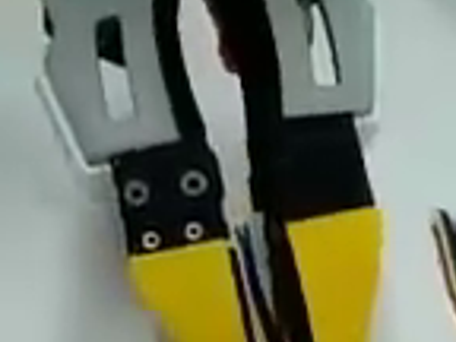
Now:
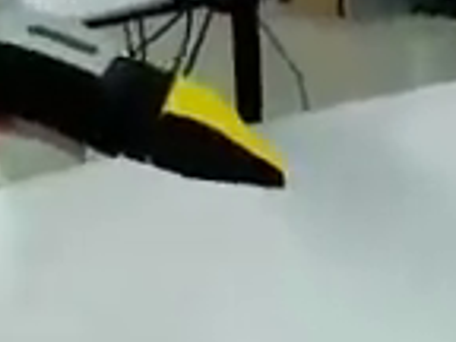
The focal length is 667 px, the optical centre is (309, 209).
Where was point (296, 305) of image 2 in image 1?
[416, 95]
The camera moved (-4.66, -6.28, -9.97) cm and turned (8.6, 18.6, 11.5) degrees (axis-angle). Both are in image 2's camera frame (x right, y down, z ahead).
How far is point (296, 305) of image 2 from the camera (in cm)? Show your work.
Same point in image 1: (416, 95)
Lens distortion: small
Corrected for the turn = (416, 95) rotated by (-8.6, -18.6, -11.5) degrees = (184, 199)
Disparity in x = 184 - 296 = -112 px
Pixels from centre = 184 - 309 = -125 px
Depth = (focal length * move right - pixels from centre * move ahead) / disparity = (667 * (-4.66) - (-125) * (-9.97)) / (-112) = (-3108.22 - 1246.25) / (-112) = -4354.47 / (-112) = 38.9 cm
